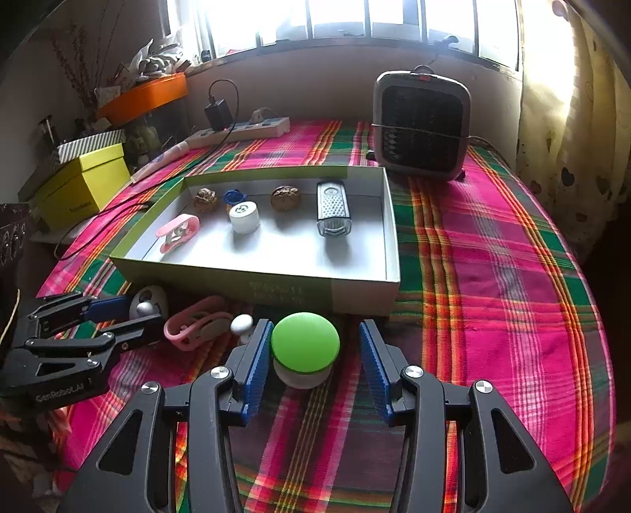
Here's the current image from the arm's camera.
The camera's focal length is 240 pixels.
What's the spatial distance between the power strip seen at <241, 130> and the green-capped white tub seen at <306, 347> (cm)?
Roughly 47.5 centimetres in a straight line.
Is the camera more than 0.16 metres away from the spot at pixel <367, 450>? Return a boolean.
False
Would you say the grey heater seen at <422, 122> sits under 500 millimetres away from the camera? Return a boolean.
True
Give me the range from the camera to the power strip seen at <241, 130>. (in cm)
43.2 centimetres.
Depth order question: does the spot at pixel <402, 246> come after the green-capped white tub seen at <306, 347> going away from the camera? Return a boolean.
True
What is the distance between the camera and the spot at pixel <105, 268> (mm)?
214 millimetres.
